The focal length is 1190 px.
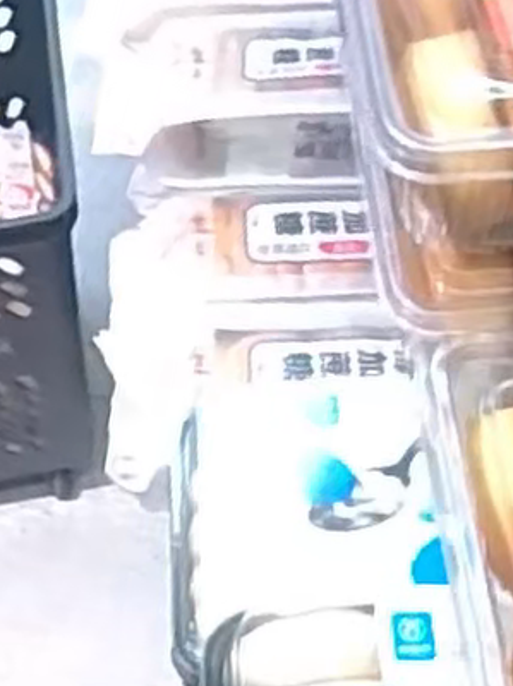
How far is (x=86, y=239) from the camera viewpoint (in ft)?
5.958

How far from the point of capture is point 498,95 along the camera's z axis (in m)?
0.345

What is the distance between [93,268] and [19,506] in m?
0.465

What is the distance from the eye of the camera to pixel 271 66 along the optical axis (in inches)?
34.46

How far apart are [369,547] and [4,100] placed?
40.26 inches

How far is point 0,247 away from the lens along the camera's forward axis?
104.8 centimetres

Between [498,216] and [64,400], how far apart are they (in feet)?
3.190

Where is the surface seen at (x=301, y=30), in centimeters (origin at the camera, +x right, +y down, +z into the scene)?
(3.4, -23.9, 89.6)

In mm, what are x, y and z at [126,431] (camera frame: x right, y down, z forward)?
(-83, 56, 773)

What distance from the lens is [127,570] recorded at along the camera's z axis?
144.1 cm

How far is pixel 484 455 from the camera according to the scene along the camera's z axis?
14.19 inches

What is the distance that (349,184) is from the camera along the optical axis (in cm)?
89.0

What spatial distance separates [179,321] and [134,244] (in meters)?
0.109

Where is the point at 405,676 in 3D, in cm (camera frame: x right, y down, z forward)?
(5.7, 12.6, 46.0)

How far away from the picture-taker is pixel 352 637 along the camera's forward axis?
1.571 feet

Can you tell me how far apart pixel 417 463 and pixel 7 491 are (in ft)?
2.979

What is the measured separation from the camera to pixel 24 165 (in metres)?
1.410
